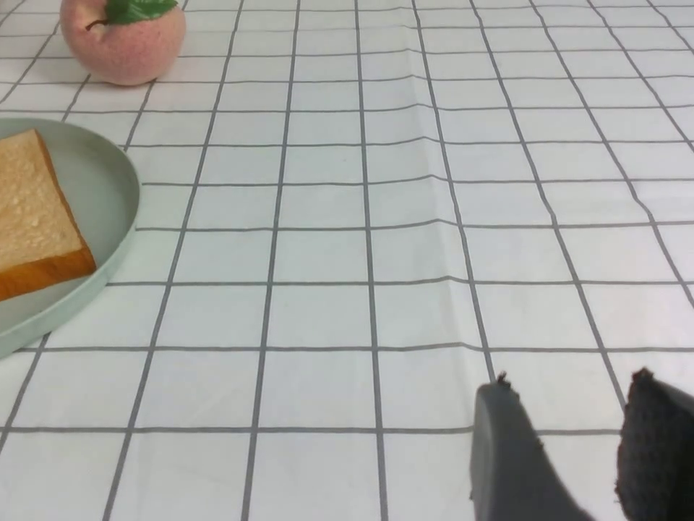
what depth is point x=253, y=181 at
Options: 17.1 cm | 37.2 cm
37.2 cm

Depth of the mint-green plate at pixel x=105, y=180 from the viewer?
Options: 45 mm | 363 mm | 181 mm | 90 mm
363 mm

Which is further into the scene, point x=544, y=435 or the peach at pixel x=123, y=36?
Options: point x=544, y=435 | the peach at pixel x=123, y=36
the peach at pixel x=123, y=36

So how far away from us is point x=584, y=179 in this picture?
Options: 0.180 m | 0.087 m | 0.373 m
0.373 m

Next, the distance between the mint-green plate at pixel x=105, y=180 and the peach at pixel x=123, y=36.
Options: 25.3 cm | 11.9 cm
11.9 cm

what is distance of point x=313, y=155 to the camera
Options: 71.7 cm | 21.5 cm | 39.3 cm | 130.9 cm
39.3 cm

